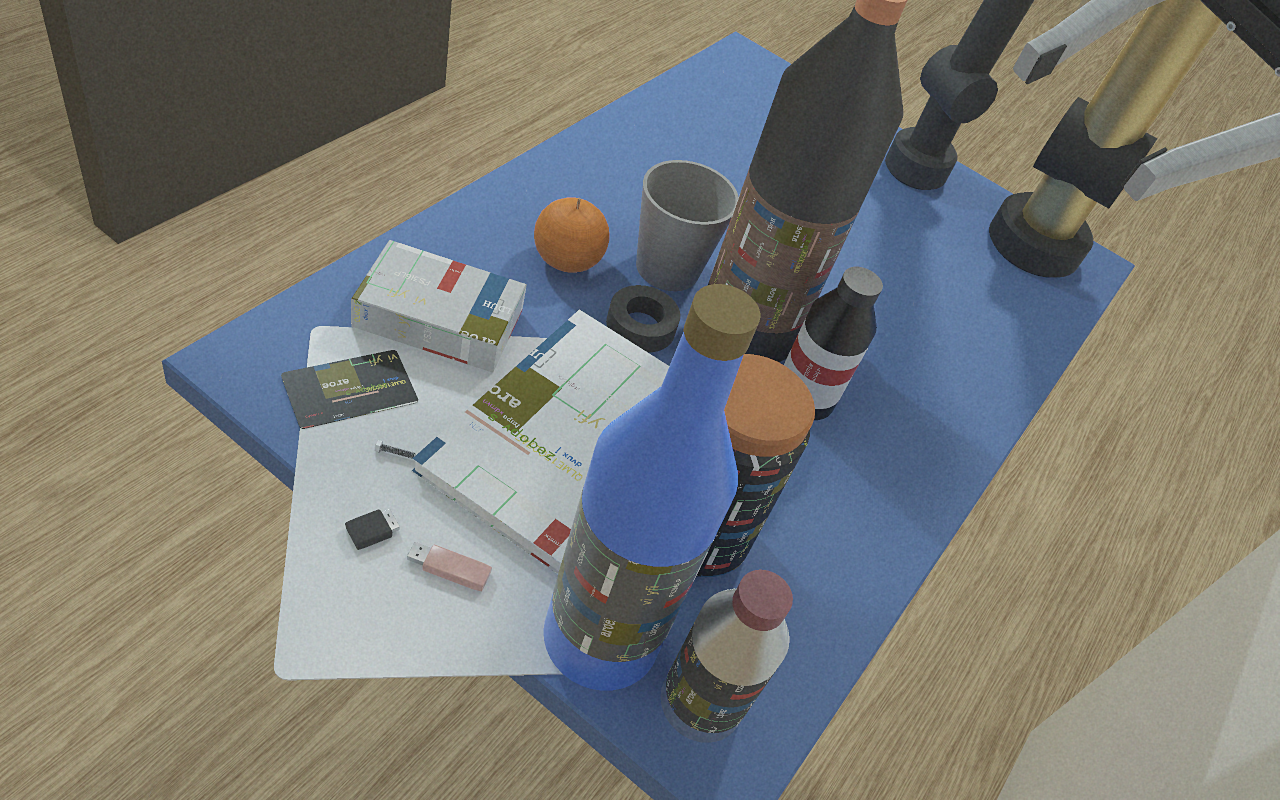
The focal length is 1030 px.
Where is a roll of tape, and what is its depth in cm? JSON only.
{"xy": [649, 306], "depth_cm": 86.3}
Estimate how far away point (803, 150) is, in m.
0.703
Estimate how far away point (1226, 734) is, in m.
0.911
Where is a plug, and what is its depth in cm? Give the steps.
Location: (451, 565)
Endpoints: (410, 550), (487, 579)
Apparent span = sqrt((487 - 410)^2 + (579 - 550)^2) = 82 px
True span ≈ 5.4 cm
Depth = focal length * true span / apparent span = 1030 * 5.4 / 82 = 67.8 cm
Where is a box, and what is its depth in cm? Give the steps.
Location: (438, 305)
Endpoints: (363, 280), (512, 329)
Apparent span = sqrt((512 - 363)^2 + (329 - 280)^2) = 157 px
True span ≈ 11.9 cm
Depth = focal length * true span / apparent span = 1030 * 11.9 / 157 = 78.1 cm
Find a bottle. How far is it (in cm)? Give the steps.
Location: (728, 657)
Endpoints: (689, 633), (770, 677)
Apparent span = sqrt((770 - 689)^2 + (677 - 633)^2) = 92 px
True span ≈ 5.0 cm
Depth = focal length * true span / apparent span = 1030 * 5.0 / 92 = 56.0 cm
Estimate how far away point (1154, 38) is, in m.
0.853
